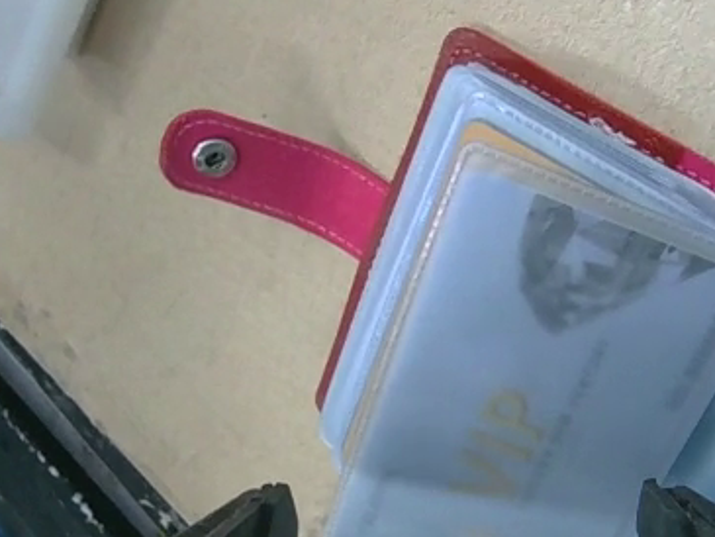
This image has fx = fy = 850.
### Compare the depth of point (x=210, y=308) and point (x=339, y=392). Which is farther? Reply in plain English.
Point (x=210, y=308) is further.

### Length of the straight line joining point (x=339, y=392) and point (x=177, y=249)? Round it. Reply in plain English.
It's about 4 inches.

### What is the Euclidean distance between point (x=210, y=308) and point (x=304, y=406)? Round it. Reply in plain English.
approx 2 inches

### What is the distance between the camera and point (x=516, y=236)? Round it. Reply in plain English.
Roughly 5 inches from the viewpoint.

### Compare point (x=177, y=249) with point (x=637, y=306): which one is closer to the camera? Reply in plain English.
Point (x=637, y=306), by the look of it.

